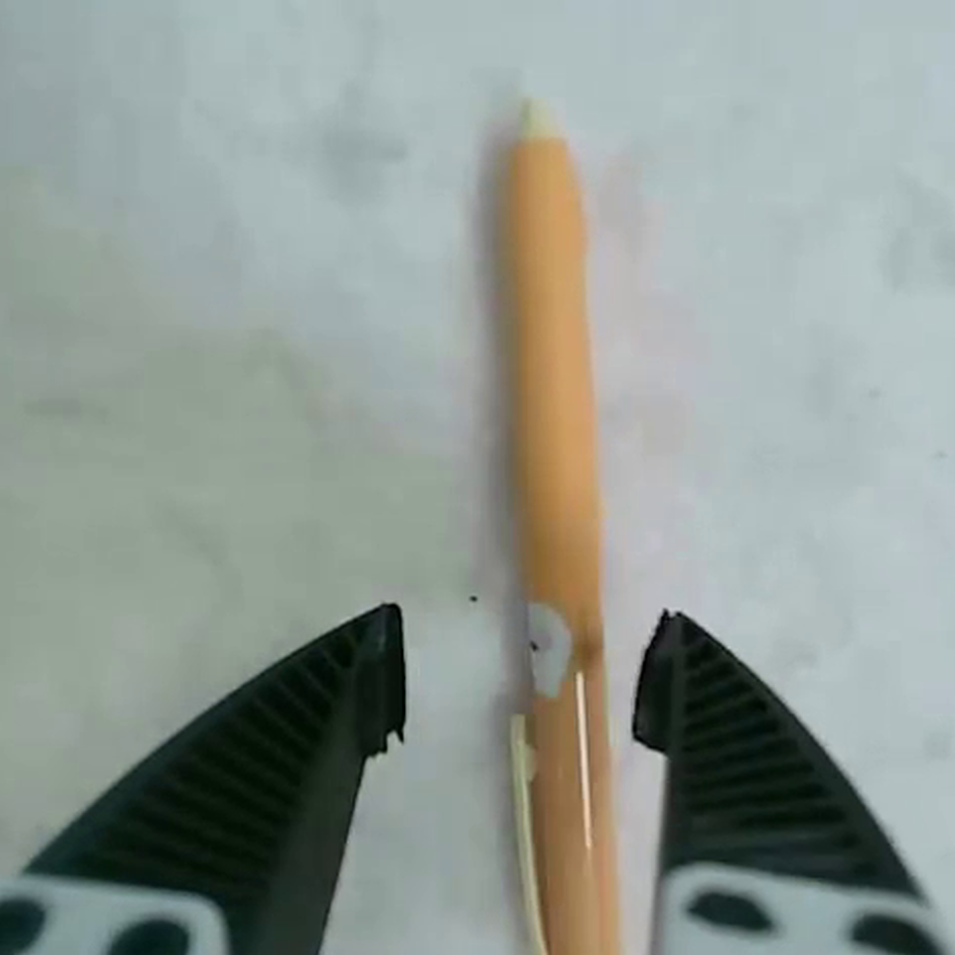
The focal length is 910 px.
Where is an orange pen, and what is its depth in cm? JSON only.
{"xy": [560, 745], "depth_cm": 14.3}
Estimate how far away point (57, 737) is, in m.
0.151
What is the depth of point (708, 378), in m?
0.144
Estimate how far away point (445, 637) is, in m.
0.150
